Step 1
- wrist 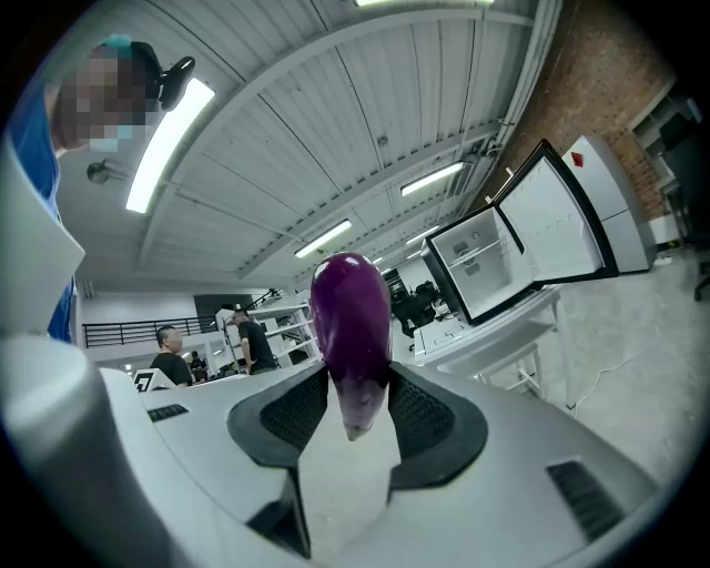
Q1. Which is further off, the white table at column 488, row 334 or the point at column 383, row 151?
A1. the point at column 383, row 151

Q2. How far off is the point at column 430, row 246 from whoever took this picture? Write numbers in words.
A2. seventy-five centimetres

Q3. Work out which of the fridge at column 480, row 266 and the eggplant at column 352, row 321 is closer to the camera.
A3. the eggplant

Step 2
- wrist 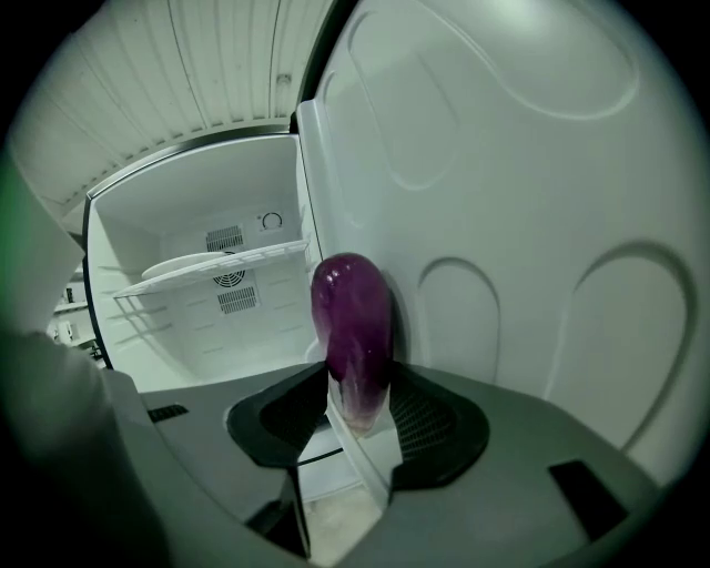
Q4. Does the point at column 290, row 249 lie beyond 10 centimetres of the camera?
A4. yes

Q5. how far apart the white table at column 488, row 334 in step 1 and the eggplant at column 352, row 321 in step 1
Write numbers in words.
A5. seventy-six centimetres

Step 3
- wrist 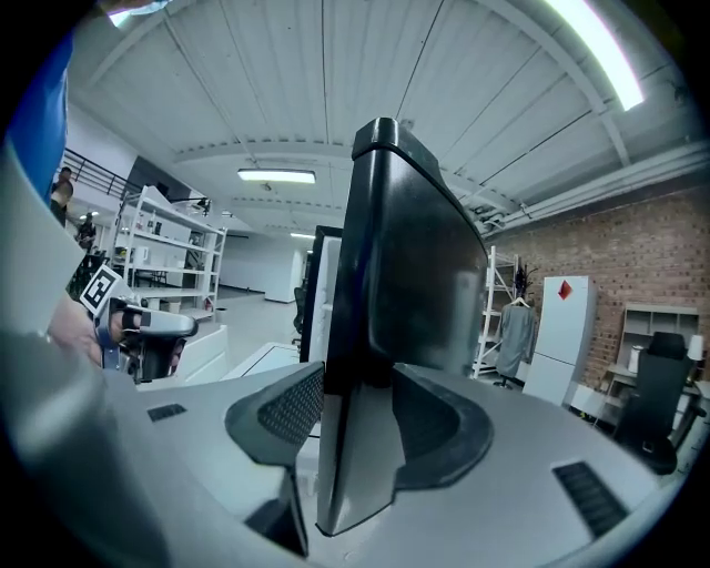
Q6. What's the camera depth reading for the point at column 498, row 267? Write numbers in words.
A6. two hundred thirty-nine centimetres

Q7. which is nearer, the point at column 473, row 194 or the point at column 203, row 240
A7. the point at column 473, row 194

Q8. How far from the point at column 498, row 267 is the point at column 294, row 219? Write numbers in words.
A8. four hundred seventy-two centimetres

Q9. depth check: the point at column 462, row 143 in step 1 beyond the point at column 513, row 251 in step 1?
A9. yes

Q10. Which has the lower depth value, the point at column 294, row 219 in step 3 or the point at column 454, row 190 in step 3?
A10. the point at column 454, row 190 in step 3

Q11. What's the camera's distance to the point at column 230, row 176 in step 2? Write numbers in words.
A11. twenty-one centimetres

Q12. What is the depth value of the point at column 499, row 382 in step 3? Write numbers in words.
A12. one hundred seventy-nine centimetres

